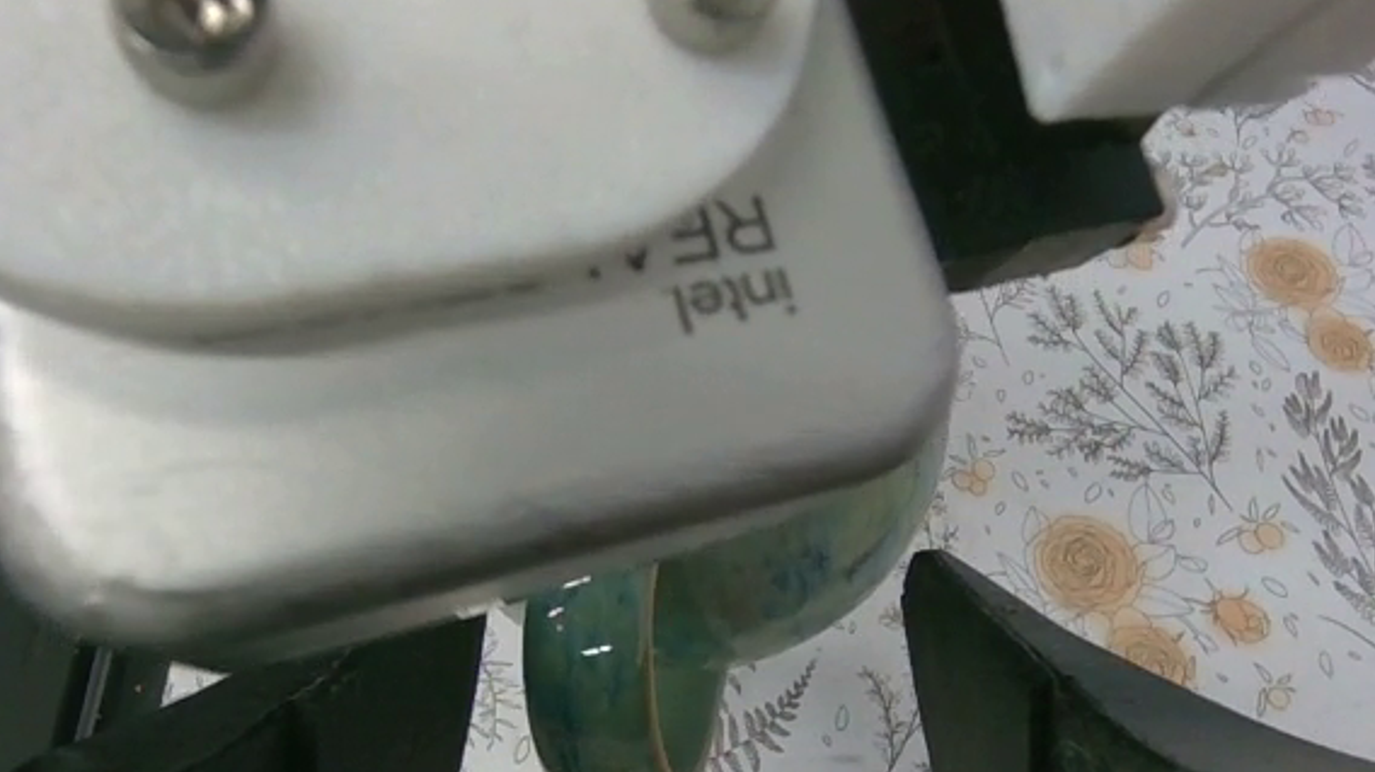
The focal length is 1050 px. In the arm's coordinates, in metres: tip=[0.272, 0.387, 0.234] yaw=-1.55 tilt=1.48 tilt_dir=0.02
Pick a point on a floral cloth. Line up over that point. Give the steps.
Floral cloth: at (1332, 427)
Spot straight below the gripper: (692, 633)
Error right in the picture ~ 0.253 m
Error up in the picture ~ 0.171 m
Picture right, in the arm's axes = (cos(yaw), sin(yaw)) = (cos(-1.55), sin(-1.55)) = (0.021, -1.000)
Picture up, in the arm's axes = (-sin(yaw), cos(yaw)) = (1.000, 0.021)
Move = error right * picture right + error up * picture up = 0.253 * (0.021, -1.000) + 0.171 * (1.000, 0.021) = (0.176, -0.249) m
Goal = tip + move = (0.272, 0.387) + (0.176, -0.249) = (0.448, 0.138) m
Length of the move = sqrt(0.176**2 + (-0.249)**2) = 0.305 m
Lined up to begin with (within 0.02 m)? 0.305 >= 0.02, so no
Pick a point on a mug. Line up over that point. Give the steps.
Mug: at (640, 632)
Spot straight below the gripper: (692, 633)
Error right in the picture ~ -0.007 m
Error up in the picture ~ -0.009 m
Picture right, in the arm's axes = (cos(yaw), sin(yaw)) = (cos(-1.55), sin(-1.55)) = (0.021, -1.000)
Picture up, in the arm's axes = (-sin(yaw), cos(yaw)) = (1.000, 0.021)
Move = error right * picture right + error up * picture up = -0.007 * (0.021, -1.000) + (-0.009) * (1.000, 0.021) = (-0.009, 0.007) m
Goal = tip + move = (0.272, 0.387) + (-0.009, 0.007) = (0.263, 0.394) m
Length of the move = sqrt((-0.009)**2 + 0.007**2) = 0.011 m
Lined up to begin with (within 0.02 m)? 0.011 < 0.02, so yes
